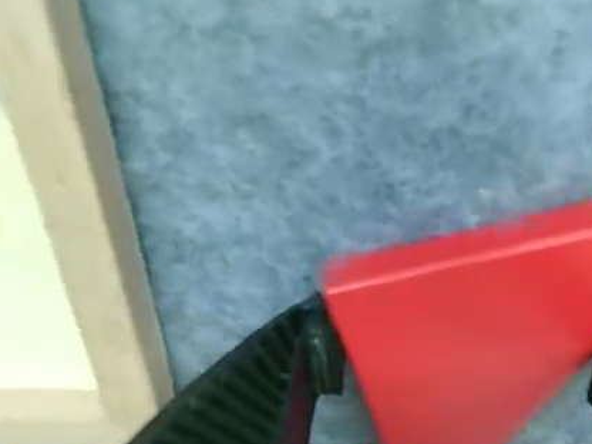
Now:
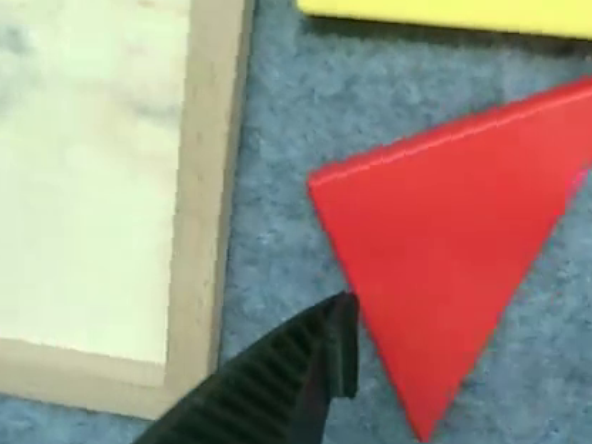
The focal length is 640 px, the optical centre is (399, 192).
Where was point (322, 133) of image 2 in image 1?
[217, 82]
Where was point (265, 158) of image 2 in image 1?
[151, 130]
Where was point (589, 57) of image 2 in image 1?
out of view
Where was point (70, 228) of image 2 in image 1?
out of view
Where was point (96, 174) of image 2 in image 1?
out of view
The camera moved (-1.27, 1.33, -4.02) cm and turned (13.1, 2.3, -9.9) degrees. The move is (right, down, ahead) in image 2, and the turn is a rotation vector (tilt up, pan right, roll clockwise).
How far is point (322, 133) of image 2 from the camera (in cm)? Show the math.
Same point in image 1: (217, 82)
Lens distortion: small
Corrected for the turn = (217, 82) rotated by (-13.1, -2.3, 9.9) degrees = (202, 197)
Disparity in x = 202 - 322 = -120 px
Pixels from centre = 202 - 399 = -197 px
Depth = (focal length × move right - pixels from centre × move ahead) / disparity = (640 × (-1.27) - (-197) × (-4.02)) / (-120) = (-812.8 - 791.94) / (-120) = -1604.74 / (-120) = 13.4 cm
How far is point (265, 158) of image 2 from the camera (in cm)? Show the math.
Same point in image 1: (151, 130)
Lens distortion: small
Corrected for the turn = (151, 130) rotated by (-13.1, -2.3, 9.9) degrees = (124, 232)
Disparity in x = 124 - 265 = -141 px
Pixels from centre = 124 - 399 = -275 px
Depth = (focal length × move right - pixels from centre × move ahead) / disparity = (640 × (-1.27) - (-275) × (-4.02)) / (-141) = (-812.8 - 1105.5) / (-141) = -1918.3 / (-141) = 13.6 cm
